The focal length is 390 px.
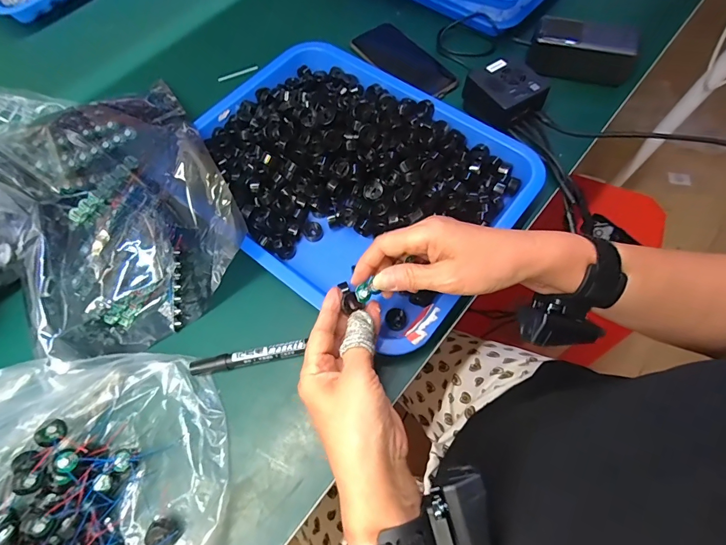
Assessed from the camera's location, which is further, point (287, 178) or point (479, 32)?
point (479, 32)

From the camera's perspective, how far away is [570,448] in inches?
10.89

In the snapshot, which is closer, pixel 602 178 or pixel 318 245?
pixel 318 245

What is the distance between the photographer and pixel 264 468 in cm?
34.8

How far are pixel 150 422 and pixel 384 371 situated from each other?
0.739 feet

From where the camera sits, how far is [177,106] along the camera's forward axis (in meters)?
0.500

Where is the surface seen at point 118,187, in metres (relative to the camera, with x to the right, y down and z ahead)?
(-0.284, -0.099, 0.450)

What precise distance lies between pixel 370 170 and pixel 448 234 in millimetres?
175

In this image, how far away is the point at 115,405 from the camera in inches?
14.41

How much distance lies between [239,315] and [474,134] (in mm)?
346

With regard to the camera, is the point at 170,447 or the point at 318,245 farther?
the point at 318,245

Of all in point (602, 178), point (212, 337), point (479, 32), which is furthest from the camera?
point (602, 178)

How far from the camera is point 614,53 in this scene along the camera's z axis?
0.494m

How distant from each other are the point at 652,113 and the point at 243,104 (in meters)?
1.480

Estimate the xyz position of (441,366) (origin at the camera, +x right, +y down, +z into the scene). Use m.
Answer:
(0.117, 0.139, 0.577)

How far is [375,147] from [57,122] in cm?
37.4

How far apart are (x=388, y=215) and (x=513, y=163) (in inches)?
6.66

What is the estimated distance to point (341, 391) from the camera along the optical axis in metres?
0.269

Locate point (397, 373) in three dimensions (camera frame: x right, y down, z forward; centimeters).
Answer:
(3.4, 10.0, 38.5)

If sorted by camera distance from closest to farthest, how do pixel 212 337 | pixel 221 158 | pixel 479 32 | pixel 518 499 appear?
pixel 518 499
pixel 212 337
pixel 221 158
pixel 479 32

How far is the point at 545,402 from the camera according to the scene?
0.367 meters

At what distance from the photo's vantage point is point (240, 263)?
409mm

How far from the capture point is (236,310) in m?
0.416
